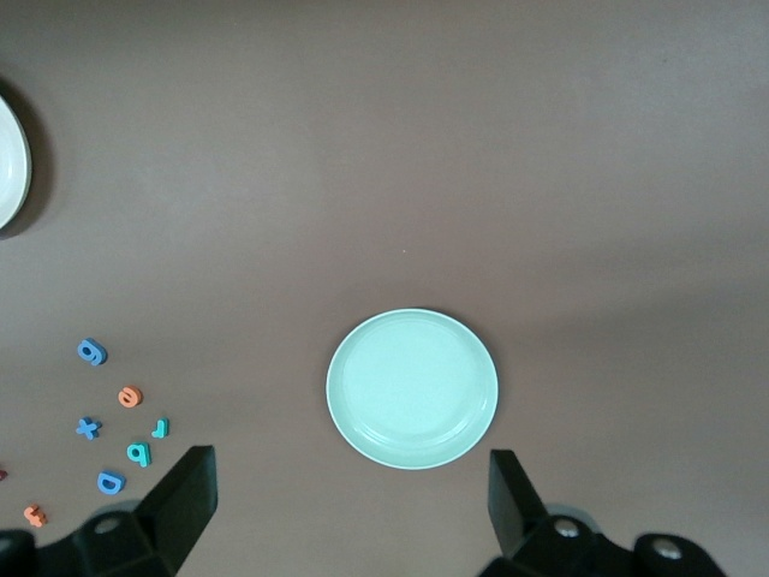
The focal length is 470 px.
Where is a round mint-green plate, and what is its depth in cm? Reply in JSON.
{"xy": [412, 390], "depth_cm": 55.8}
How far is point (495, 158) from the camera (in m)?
0.501
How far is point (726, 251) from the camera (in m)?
0.504
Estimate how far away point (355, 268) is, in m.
0.537
